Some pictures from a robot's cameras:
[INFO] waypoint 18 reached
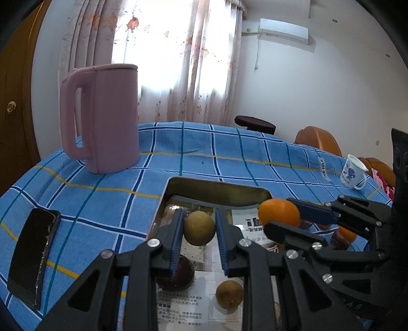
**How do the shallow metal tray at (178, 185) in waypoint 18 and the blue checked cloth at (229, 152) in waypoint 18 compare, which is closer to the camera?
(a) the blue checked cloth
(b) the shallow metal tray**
(b) the shallow metal tray

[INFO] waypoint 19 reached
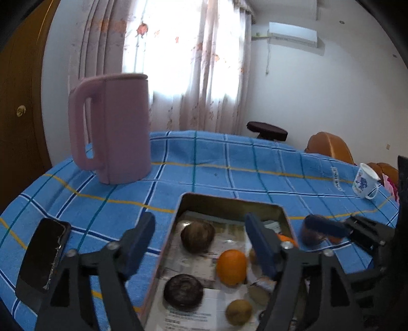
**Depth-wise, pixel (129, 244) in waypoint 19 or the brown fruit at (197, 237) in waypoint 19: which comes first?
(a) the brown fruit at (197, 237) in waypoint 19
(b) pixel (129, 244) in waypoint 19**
(b) pixel (129, 244) in waypoint 19

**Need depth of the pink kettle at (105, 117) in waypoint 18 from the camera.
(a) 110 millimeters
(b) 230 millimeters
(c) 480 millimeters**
(b) 230 millimeters

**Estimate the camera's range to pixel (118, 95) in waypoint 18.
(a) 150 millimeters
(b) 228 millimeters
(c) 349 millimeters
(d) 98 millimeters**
(b) 228 millimeters

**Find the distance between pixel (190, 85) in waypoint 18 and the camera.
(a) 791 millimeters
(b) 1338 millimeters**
(b) 1338 millimeters

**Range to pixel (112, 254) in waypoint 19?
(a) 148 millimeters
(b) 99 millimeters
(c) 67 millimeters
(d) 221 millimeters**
(c) 67 millimeters

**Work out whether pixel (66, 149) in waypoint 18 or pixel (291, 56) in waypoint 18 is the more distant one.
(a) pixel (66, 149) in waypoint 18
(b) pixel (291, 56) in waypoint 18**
(b) pixel (291, 56) in waypoint 18

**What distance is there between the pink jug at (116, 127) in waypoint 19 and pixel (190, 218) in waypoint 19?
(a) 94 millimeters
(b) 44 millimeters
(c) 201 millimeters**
(c) 201 millimeters

